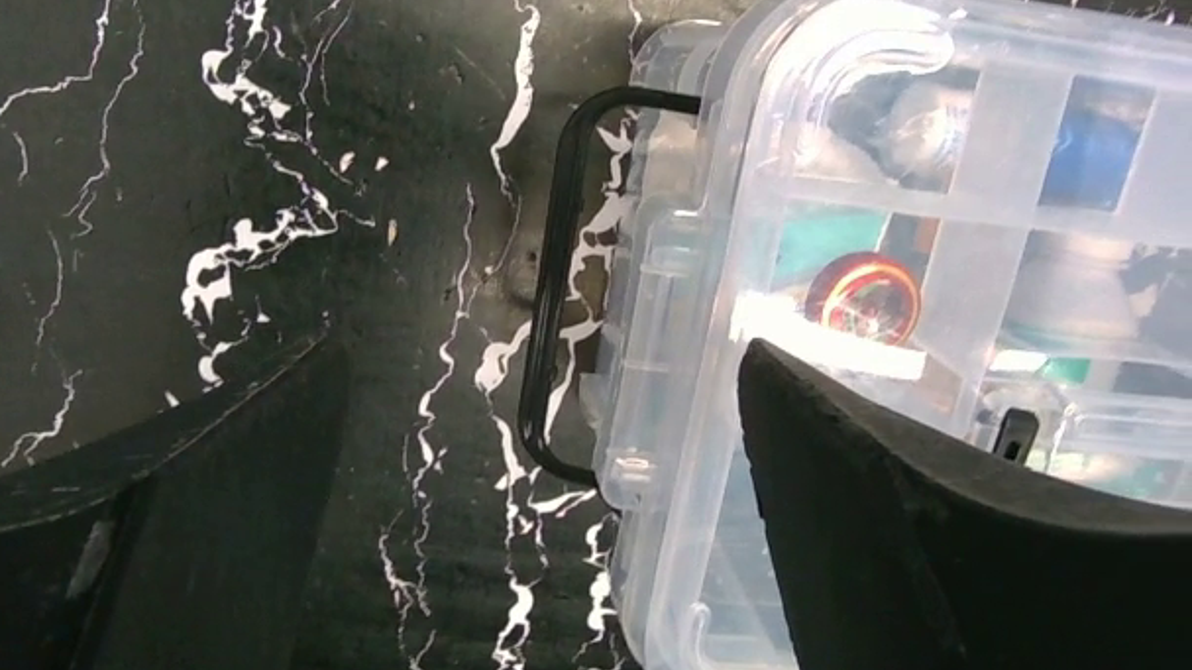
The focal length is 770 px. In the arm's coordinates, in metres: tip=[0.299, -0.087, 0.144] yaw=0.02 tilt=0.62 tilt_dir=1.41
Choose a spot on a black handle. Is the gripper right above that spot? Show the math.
Black handle: at (578, 130)
Going straight down, the gripper lands at: (503, 212)
Error right in the picture ≈ 0.027 m
Error up in the picture ≈ 0.028 m
Picture right, in the arm's axes = (cos(yaw), sin(yaw)) = (cos(0.02), sin(0.02)) = (1.000, 0.020)
Picture up, in the arm's axes = (-sin(yaw), cos(yaw)) = (-0.020, 1.000)
Move = error right × picture right + error up × picture up = 0.027 × (1.000, 0.020) + 0.028 × (-0.020, 1.000) = (0.026, 0.029) m
Goal = tip + move = (0.299, -0.087) + (0.026, 0.029) = (0.325, -0.058) m
Length of the move = √(0.026² + 0.029²) = 0.039 m
Lined up (within 0.02 m)? 0.039 ≥ 0.02, so no
